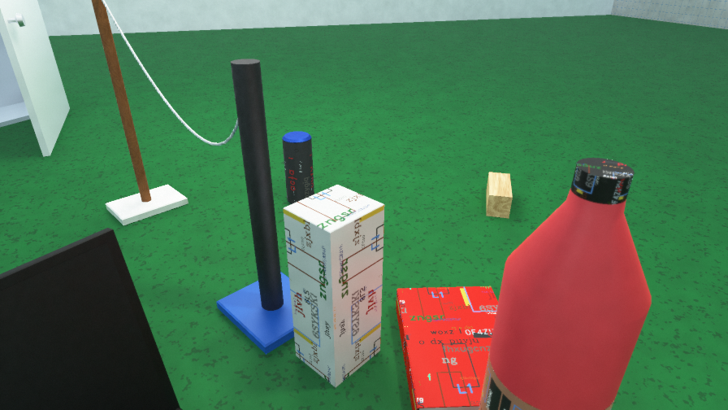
If I'm looking through this camera, how far away is the book at column 446, row 344 in cm?
Answer: 51.7 centimetres
Distance of the spot at pixel column 500, row 320 from the lens in cm?
Answer: 31.2 centimetres
How far back from the lens is the spot at pixel column 219, row 354 in cm?
Answer: 54.7 centimetres
More than 60 centimetres between the camera and the can at column 298, row 166? Reply YES or NO.
Answer: YES
Is the box at column 335, row 280 farther from the camera than the spot at pixel column 352, row 173, or is it the other way around?
Answer: the spot at pixel column 352, row 173
How far from the camera would you say the block at column 498, row 195 is in cm?
Answer: 82.4 centimetres
